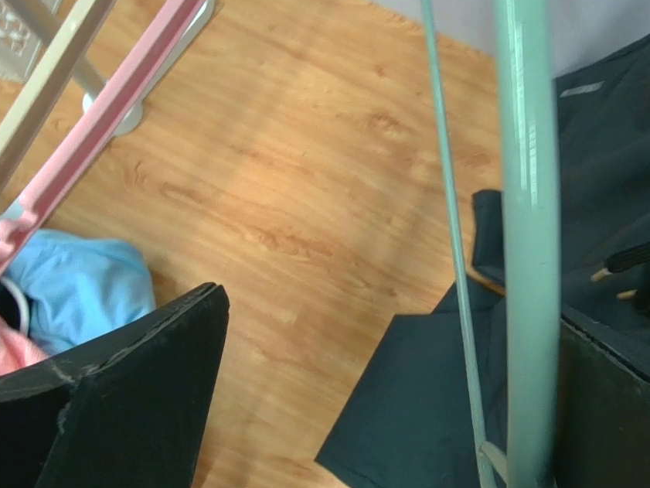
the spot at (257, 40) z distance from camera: 64.1 cm
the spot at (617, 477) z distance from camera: 8.1 cm
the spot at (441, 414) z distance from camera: 50.2 cm
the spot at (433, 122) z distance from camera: 60.4 cm
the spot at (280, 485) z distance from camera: 50.9 cm
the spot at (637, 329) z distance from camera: 27.2 cm
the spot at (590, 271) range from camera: 32.6 cm
